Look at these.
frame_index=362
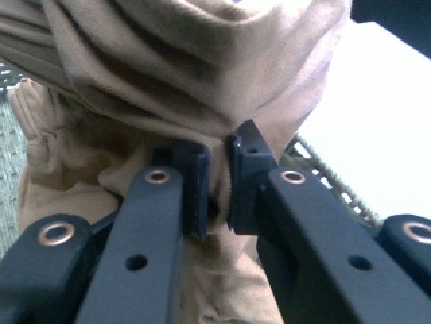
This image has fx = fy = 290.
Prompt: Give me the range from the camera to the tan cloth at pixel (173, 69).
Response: 8.4 centimeters

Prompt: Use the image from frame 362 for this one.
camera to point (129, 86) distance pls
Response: 8.6 centimeters

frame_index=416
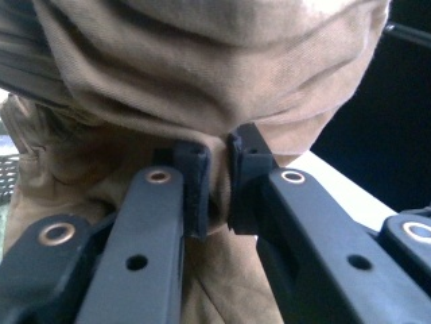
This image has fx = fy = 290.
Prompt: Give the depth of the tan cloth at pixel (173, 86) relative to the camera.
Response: 8.9 centimeters

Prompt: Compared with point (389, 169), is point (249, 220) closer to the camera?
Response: yes

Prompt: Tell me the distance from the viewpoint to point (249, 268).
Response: 11.2 centimeters

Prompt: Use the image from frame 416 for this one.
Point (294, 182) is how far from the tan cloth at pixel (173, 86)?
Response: 4.5 centimeters

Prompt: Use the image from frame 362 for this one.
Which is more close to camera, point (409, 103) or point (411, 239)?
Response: point (411, 239)

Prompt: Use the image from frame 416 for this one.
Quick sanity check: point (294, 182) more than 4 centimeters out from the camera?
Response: yes

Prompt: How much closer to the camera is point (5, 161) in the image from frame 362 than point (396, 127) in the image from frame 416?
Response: 95.1 centimeters

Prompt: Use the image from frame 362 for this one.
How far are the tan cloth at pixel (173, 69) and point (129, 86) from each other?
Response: 1.4 centimeters

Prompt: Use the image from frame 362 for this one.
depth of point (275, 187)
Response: 7.9 centimeters

